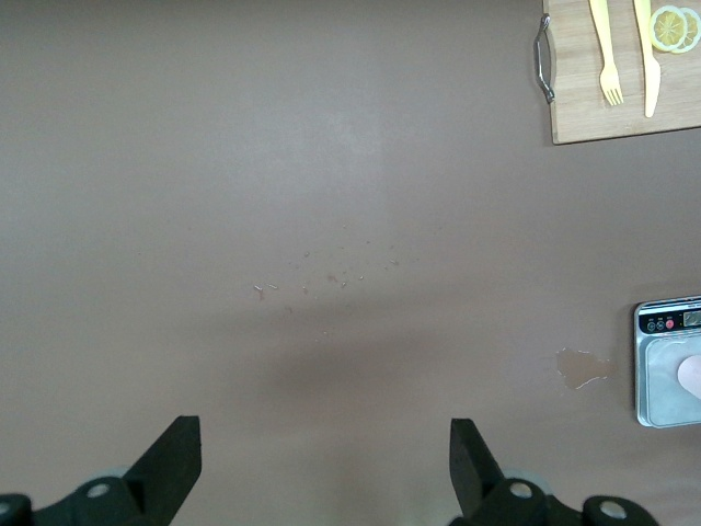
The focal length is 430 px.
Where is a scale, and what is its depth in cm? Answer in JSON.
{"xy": [668, 323], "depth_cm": 64.7}
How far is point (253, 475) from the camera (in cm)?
67.2
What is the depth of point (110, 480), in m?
0.107
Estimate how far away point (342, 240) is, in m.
0.624
